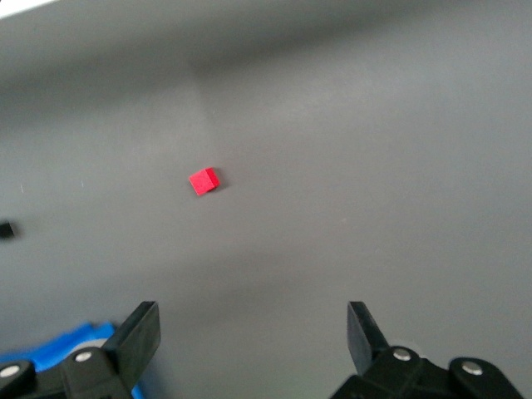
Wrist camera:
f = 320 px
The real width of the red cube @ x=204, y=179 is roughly 0.048 metres.
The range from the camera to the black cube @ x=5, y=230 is 0.637 metres.
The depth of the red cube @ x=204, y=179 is 0.575 metres.
